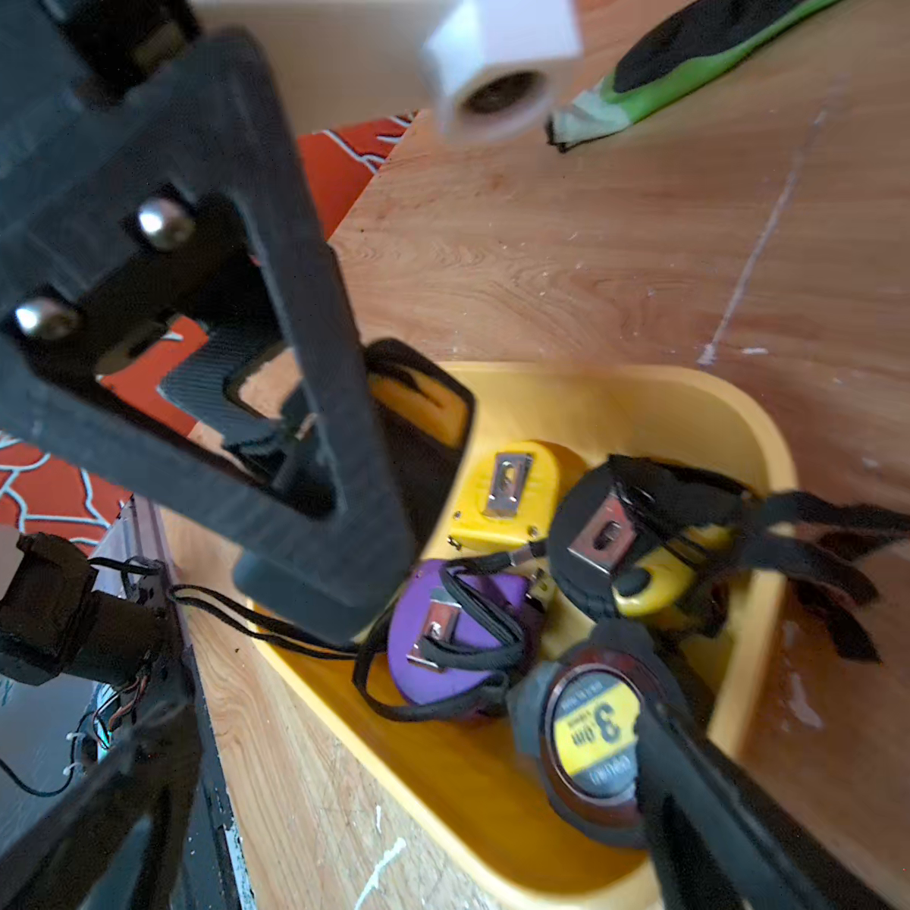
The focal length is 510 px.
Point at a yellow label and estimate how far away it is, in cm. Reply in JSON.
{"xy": [593, 731], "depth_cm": 15.7}
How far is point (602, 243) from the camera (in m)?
0.340
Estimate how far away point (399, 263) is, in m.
0.523
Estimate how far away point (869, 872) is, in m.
0.142
